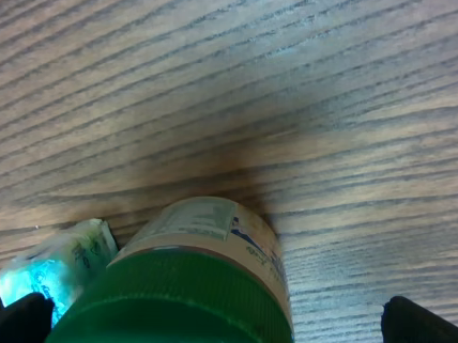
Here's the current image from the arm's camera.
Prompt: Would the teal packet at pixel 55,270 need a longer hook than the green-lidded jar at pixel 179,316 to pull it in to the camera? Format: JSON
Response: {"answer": "yes"}

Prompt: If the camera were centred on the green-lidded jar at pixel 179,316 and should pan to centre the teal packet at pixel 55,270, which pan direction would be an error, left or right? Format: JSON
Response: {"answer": "right"}

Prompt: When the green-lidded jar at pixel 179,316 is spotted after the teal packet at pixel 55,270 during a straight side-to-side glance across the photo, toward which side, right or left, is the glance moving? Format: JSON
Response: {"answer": "right"}

